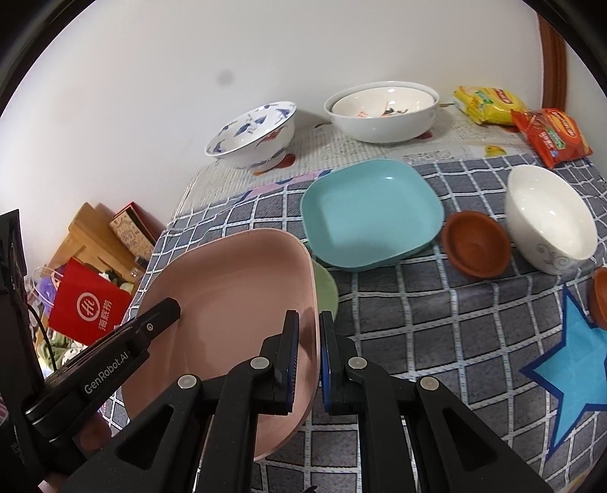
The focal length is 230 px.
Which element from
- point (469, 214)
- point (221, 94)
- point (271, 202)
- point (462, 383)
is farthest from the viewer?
point (221, 94)

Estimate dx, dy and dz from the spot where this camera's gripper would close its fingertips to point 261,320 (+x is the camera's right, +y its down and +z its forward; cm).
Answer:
(-3.0, 0.2, 1.2)

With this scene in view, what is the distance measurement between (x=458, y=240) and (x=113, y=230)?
94.0 centimetres

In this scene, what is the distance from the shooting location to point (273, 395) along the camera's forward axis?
0.211ft

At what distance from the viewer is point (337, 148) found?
0.362 meters

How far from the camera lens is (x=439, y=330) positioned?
0.164 metres

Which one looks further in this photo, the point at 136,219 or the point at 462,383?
the point at 136,219

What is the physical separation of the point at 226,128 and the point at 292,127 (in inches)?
6.36

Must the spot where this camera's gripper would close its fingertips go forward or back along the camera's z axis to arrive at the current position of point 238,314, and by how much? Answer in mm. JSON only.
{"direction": "forward", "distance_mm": 21}

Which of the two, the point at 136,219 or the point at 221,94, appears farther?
the point at 136,219

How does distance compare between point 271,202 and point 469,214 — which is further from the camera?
point 271,202

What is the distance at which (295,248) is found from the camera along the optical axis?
139 millimetres

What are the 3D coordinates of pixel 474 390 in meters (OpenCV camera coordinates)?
(0.132, 0.105, 0.128)

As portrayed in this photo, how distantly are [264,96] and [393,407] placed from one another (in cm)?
52.2

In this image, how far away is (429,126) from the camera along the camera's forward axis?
27.8 cm

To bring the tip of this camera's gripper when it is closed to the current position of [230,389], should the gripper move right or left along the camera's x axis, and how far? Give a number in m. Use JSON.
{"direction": "left", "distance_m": 0.025}

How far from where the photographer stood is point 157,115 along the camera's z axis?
392 mm

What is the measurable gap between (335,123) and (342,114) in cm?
6.1

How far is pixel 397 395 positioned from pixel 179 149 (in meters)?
0.629

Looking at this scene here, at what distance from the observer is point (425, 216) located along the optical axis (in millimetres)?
222

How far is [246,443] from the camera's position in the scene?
0.042 meters

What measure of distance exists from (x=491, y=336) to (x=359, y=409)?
16.3cm

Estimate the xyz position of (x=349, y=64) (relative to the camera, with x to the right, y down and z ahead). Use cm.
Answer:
(8.1, -38.0, 33.5)

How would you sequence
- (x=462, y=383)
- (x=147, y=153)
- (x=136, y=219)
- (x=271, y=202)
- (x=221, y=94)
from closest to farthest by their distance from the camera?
(x=462, y=383)
(x=271, y=202)
(x=221, y=94)
(x=147, y=153)
(x=136, y=219)

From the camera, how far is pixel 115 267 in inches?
26.66

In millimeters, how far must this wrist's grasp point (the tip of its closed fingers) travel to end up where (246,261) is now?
66

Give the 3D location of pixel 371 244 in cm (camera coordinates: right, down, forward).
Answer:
(6.5, -1.5, 23.6)
